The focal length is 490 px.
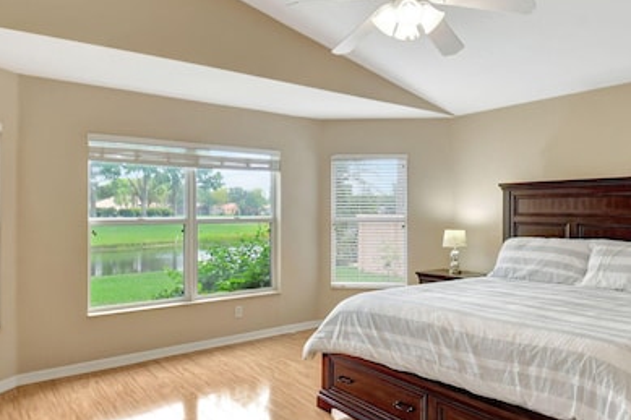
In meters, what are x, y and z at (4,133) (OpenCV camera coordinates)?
(-2.30, -0.57, 3.98)

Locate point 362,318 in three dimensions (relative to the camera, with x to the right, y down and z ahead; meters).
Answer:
(0.31, 0.68, 3.02)

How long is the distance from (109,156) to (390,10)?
119 inches

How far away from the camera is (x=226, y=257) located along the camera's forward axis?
517 cm

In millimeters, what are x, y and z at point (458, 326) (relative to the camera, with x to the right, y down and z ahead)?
(754, 611, 2465)

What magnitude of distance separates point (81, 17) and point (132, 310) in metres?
2.50

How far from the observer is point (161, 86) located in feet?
14.1

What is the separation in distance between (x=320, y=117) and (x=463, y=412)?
3778 millimetres

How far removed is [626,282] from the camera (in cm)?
319

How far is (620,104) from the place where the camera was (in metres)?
3.82

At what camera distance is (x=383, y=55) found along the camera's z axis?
13.7 ft

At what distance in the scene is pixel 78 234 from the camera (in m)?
4.34

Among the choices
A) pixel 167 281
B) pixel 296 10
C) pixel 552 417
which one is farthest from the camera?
pixel 167 281

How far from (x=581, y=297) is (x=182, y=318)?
352 cm

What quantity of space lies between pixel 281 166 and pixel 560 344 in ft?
12.4

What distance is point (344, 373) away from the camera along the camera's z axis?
3.19 meters

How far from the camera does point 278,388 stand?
12.4 feet

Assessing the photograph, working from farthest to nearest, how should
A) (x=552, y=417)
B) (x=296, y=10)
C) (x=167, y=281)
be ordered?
1. (x=167, y=281)
2. (x=296, y=10)
3. (x=552, y=417)

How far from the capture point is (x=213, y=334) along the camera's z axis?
4.98 meters

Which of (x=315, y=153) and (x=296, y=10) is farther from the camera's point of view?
(x=315, y=153)

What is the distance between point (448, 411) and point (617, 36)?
2.76 meters

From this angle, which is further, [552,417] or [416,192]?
[416,192]

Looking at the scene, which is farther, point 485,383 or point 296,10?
point 296,10
